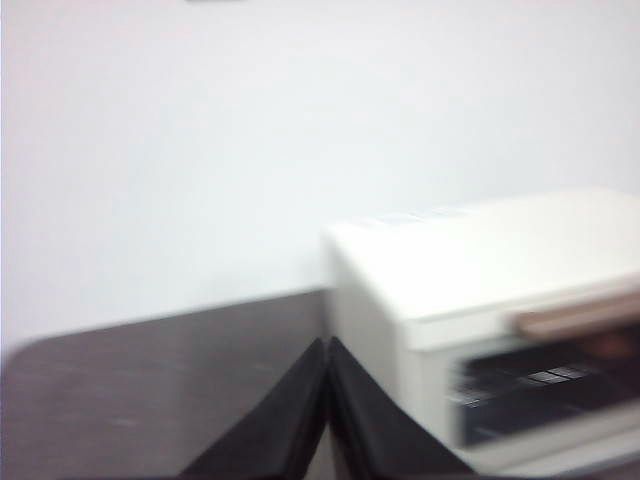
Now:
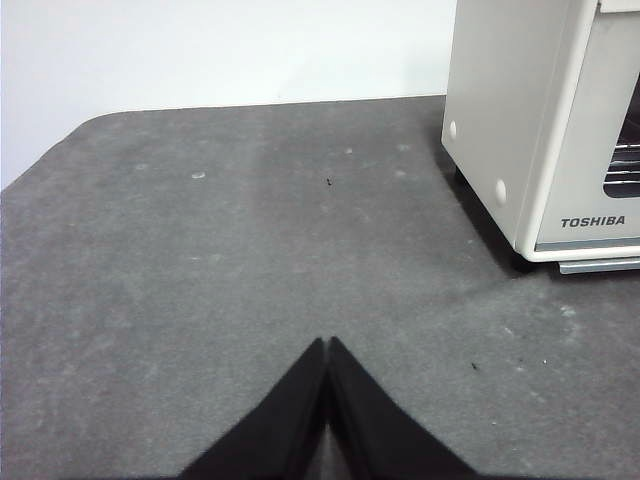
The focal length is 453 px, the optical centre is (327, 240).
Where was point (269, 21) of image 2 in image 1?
[176, 247]
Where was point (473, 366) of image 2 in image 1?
out of view
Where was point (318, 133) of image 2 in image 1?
[228, 345]
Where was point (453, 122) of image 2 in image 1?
hidden
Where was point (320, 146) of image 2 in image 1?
[230, 363]
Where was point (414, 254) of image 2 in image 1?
out of view
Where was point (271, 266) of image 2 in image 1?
out of view
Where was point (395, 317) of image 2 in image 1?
out of view
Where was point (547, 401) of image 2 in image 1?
out of view
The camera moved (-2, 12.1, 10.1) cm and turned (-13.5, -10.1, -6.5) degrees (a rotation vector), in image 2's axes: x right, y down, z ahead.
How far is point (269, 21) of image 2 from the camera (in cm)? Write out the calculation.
Match in image 1: (176, 247)
Lens distortion: small
With the camera's turn undone = (176, 247) rotated by (13.5, 10.1, 6.5) degrees = (264, 128)
Disparity in y = 128 - 21 = 107 px
Pixels from centre = 128 - 240 = -112 px
Depth = (focal length * move down - pixels from centre * move ahead) / disparity = (453 * 12.1 - (-112) * 10.1) / 107 = (5481.3 - (-1131.2)) / 107 = 6612.5 / 107 = 61.8 cm
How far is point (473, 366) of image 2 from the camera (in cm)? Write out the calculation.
Match in image 1: out of view, so can't triangulate
Estimated depth: about 26.4 cm
